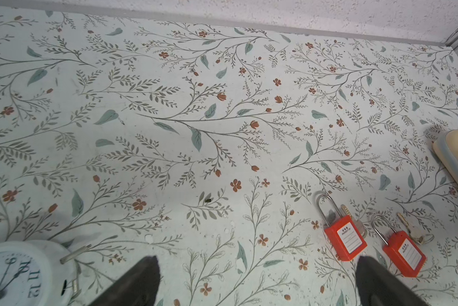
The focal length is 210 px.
> alignment move for the white alarm clock in cm?
left: 21.1 cm and down: 9.9 cm
> What's the approach distance from the fingertips to the white alarm clock in cm?
6.3 cm
> Left or right: which way must the jaws travel to line up with the small red padlock at pixel [344, 236]?
right
> Please estimate how far the small red padlock at pixel [344, 236] lies ahead of the gripper tips along its pointing axis. (in cm)
14.9 cm
